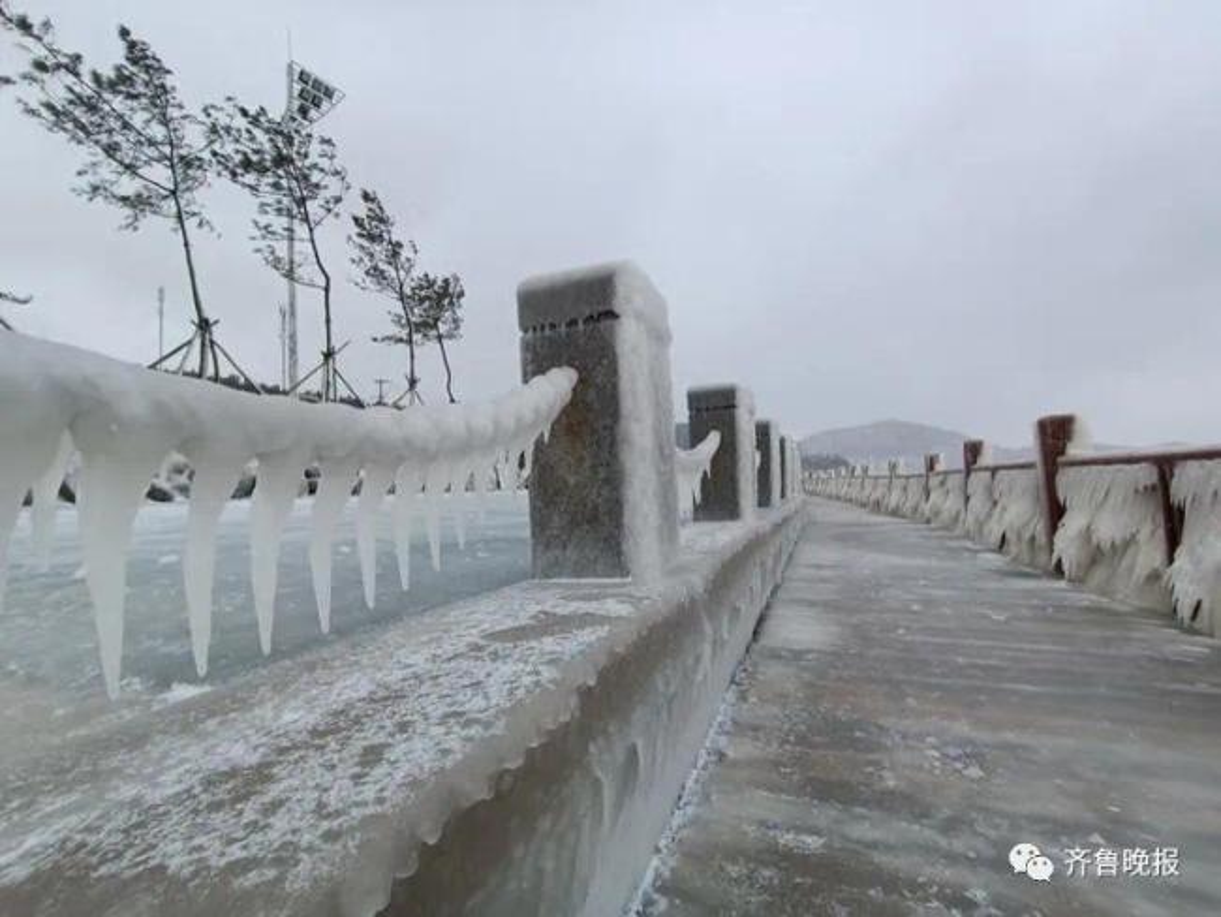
Edge to edge, how wide is the icicle near 109,543? Reply in plain English.
I'd put it at 6.9 centimetres.
